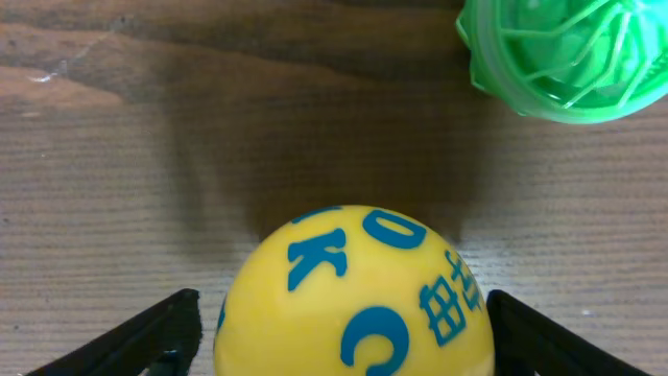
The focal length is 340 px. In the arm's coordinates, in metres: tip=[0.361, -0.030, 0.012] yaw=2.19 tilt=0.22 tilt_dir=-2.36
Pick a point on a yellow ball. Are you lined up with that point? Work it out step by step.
Yellow ball: at (353, 301)
Going straight down, the gripper lands at: (336, 269)
Error right in the image: about 0.004 m
Error up in the image: about 0.023 m, ignoring height (the point only appears below the landing spot because of the viewpoint)
Image right, in the arm's axes = (cos(yaw), sin(yaw)) = (cos(2.19), sin(2.19)) = (-0.580, 0.814)
Image up, in the arm's axes = (-sin(yaw), cos(yaw)) = (-0.814, -0.580)
Move = error right * image right + error up * image up = 0.004 * (-0.580, 0.814) + 0.023 * (-0.814, -0.580) = (-0.021, -0.010) m
Target = tip + move = (0.361, -0.030) + (-0.021, -0.010) = (0.340, -0.040) m
Length of the move = sqrt((-0.021)^2 + (-0.010)^2) = 0.023 m
Lined up (within 0.02 m)? 0.023 >= 0.02, so no
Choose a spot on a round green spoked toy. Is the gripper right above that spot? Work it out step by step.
Round green spoked toy: at (571, 53)
Going straight down, the gripper lands at: (336, 269)
Error right in the image: about 0.050 m
Error up in the image: about 0.067 m
Image right, in the arm's axes = (cos(yaw), sin(yaw)) = (cos(2.19), sin(2.19)) = (-0.580, 0.814)
Image up, in the arm's axes = (-sin(yaw), cos(yaw)) = (-0.814, -0.580)
Move = error right * image right + error up * image up = 0.050 * (-0.580, 0.814) + 0.067 * (-0.814, -0.580) = (-0.084, 0.002) m
Target = tip + move = (0.361, -0.030) + (-0.084, 0.002) = (0.277, -0.028) m
Length of the move = sqrt((-0.084)^2 + 0.002^2) = 0.084 m
Lined up (within 0.02 m)? 0.084 >= 0.02, so no
